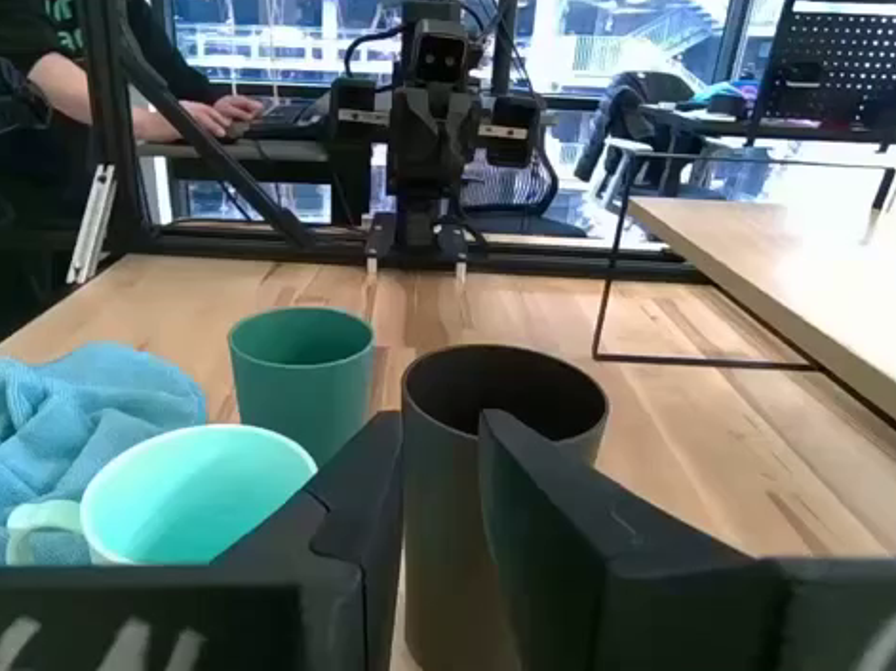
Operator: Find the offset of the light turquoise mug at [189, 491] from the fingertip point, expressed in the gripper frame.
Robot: 9.8 cm to the left; 10.5 cm down; 13.3 cm forward
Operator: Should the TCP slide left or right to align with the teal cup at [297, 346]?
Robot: left
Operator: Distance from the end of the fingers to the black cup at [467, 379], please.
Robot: 15.8 cm
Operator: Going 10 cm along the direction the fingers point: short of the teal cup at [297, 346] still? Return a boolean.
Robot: true
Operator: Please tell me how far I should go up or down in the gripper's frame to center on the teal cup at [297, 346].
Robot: 8.5 cm down
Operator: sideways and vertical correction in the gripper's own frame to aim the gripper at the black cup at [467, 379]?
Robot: 2.3 cm to the right; 5.7 cm down
